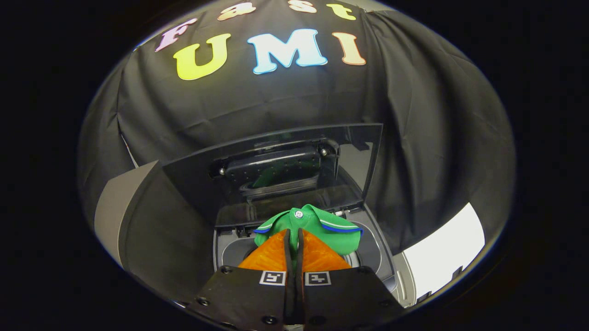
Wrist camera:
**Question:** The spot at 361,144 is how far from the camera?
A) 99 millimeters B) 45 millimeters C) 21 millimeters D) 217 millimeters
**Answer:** D)

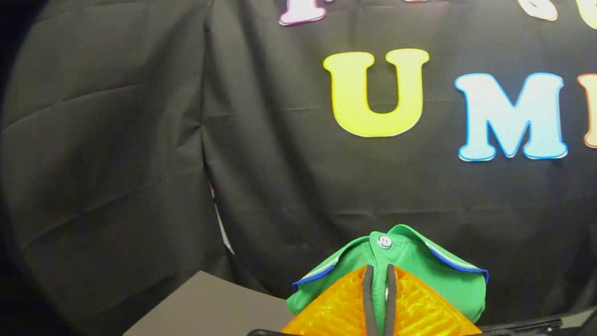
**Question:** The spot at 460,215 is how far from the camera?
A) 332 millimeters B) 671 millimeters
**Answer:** B)

